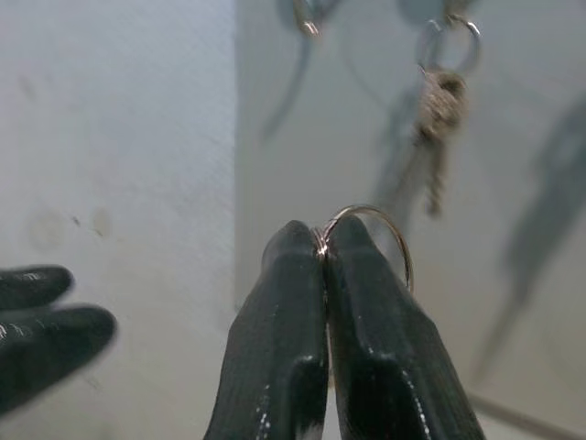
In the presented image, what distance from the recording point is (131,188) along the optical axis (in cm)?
28.6

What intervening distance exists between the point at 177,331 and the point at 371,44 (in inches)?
9.89

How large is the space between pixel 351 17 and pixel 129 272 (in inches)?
10.33

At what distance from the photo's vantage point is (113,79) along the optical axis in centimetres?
26.4

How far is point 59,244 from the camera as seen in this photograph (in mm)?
373

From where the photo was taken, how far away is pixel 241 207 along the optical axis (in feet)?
0.75

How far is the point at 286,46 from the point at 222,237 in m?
0.12

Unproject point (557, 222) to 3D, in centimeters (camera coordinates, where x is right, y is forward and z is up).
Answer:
(9.9, 13.9, -0.2)

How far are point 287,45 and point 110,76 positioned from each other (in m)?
0.15

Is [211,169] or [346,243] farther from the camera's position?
[211,169]

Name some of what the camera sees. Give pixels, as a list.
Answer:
- key ring (371,234)

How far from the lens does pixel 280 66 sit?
186 millimetres

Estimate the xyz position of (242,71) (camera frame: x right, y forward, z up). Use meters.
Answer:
(-0.027, 0.202, 0.080)

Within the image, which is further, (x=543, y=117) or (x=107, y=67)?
(x=107, y=67)

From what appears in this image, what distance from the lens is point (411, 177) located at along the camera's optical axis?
0.533 feet

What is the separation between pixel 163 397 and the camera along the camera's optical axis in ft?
1.10

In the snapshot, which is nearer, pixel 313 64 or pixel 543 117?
pixel 543 117

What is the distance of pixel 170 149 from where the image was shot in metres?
0.25
